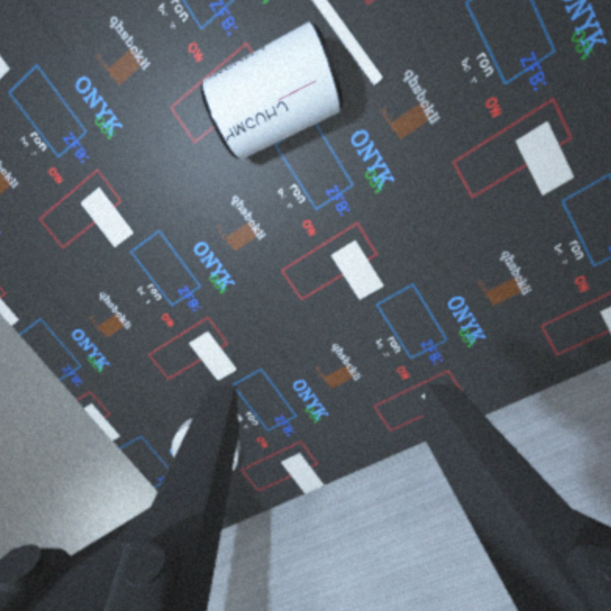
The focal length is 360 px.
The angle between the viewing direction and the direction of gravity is 20 deg.
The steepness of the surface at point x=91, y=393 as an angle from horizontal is 0 deg.
